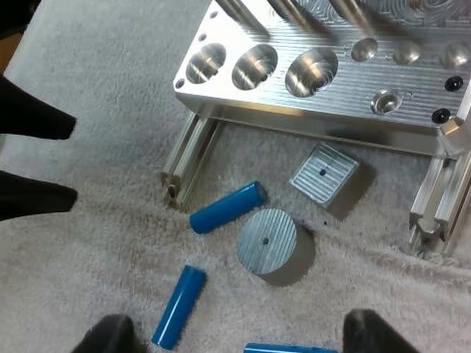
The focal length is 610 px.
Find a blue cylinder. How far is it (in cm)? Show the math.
Pixel: (193, 277)
Edges: (162, 346), (197, 268)
Size in the image = sqrt((197 - 162)**2 + (346 - 268)**2) = 85 px
True size ~ 6.4 cm
Distance = focal length * true size / size in the image = 610 * 6.4 / 85 = 45.9 cm
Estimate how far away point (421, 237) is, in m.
0.39
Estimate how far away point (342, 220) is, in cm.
43.3
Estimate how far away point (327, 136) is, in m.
0.44
